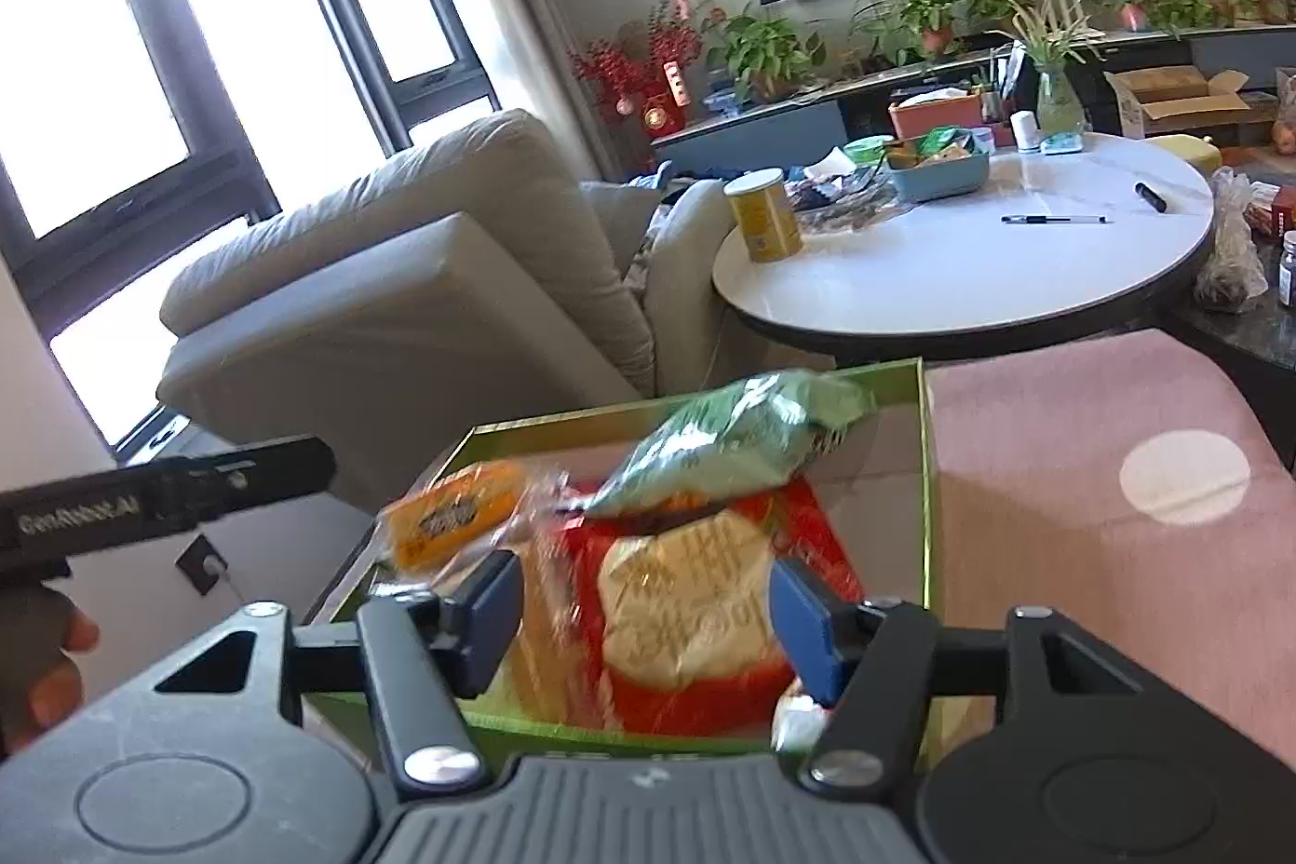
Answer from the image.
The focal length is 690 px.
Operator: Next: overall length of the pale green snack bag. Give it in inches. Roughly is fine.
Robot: 5 inches
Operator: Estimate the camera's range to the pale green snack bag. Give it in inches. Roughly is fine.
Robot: 11 inches
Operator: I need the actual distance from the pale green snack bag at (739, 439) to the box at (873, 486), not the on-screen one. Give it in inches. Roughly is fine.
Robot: 4 inches
